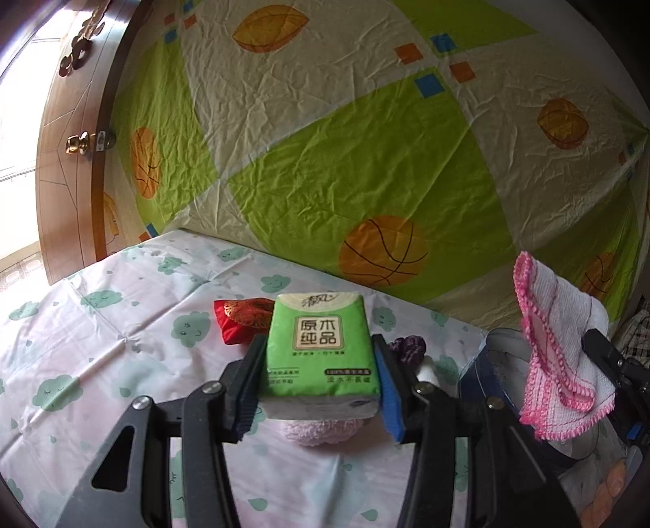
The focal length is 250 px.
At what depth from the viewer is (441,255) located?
383 mm

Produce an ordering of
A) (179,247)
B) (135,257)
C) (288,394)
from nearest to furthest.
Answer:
(288,394), (135,257), (179,247)

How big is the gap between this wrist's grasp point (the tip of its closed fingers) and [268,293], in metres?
0.26

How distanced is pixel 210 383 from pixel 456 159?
0.40 metres

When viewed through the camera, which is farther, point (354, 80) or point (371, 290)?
point (371, 290)

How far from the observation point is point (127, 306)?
9.97 inches

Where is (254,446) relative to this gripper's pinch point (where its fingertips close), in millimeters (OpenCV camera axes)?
(-52, 103, 33)

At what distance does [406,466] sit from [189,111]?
62.9cm

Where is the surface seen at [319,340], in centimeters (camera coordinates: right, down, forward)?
(0.1, 2.8, 11.0)

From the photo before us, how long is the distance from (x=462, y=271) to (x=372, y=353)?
373mm

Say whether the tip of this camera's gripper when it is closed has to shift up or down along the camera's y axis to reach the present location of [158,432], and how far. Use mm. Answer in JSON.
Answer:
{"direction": "down", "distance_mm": 18}

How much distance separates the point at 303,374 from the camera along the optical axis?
96 mm

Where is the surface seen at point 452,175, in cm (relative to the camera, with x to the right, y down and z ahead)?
(20.6, -15.7, 31.7)

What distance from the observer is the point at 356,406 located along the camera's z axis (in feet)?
0.31

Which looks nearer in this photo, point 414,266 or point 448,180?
point 448,180

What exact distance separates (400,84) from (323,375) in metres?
0.40

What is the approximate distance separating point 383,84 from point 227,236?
15.94 inches

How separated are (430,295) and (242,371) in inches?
16.78

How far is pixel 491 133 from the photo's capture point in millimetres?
269

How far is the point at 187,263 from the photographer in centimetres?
39.2

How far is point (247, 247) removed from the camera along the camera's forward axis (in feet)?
1.61

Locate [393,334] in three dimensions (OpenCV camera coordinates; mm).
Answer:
(115, 85, 358)

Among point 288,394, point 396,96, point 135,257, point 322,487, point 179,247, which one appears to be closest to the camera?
point 288,394

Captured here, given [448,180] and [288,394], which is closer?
[288,394]

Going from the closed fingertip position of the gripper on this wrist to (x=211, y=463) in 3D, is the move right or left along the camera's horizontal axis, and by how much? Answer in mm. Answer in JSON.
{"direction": "left", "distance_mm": 27}

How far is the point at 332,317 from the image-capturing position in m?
0.12

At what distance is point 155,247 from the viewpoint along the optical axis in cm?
40.5
